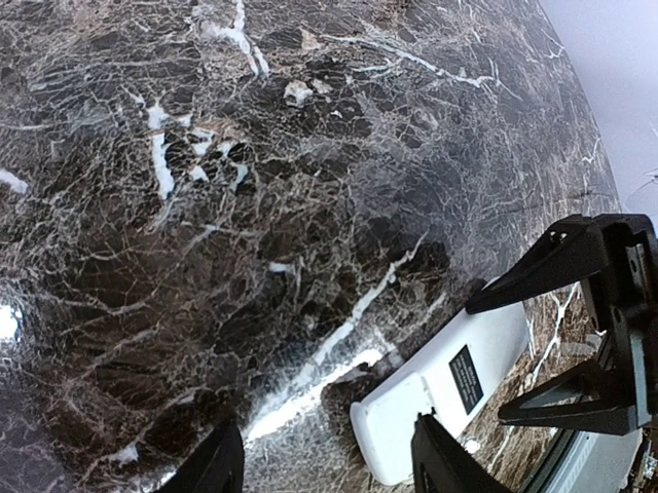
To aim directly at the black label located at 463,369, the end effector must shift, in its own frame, down.
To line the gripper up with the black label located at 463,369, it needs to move 70 mm right.
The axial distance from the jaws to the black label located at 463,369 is 61 mm.
